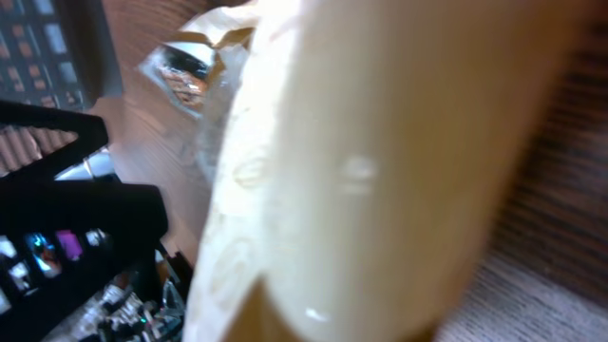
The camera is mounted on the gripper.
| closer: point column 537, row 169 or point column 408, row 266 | point column 537, row 169 |
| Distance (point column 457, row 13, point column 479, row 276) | 0.075 m |
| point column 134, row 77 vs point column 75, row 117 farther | point column 134, row 77 |
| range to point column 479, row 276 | 0.093 m |
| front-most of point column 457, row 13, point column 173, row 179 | point column 457, row 13 |
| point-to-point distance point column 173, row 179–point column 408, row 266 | 0.283 m |
